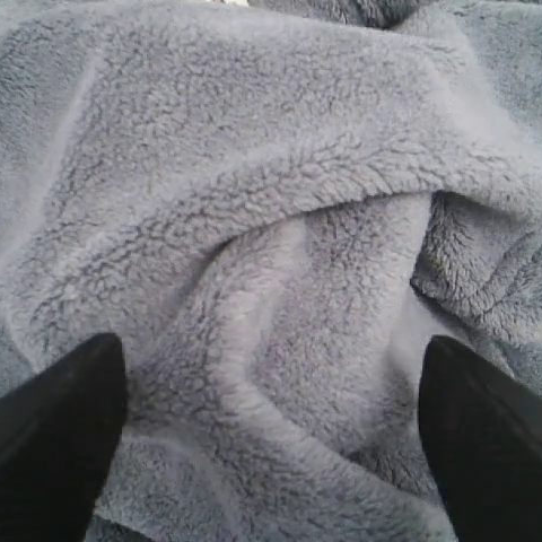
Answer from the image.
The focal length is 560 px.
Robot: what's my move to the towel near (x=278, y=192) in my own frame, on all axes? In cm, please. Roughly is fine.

0 cm right, 4 cm up and 1 cm forward

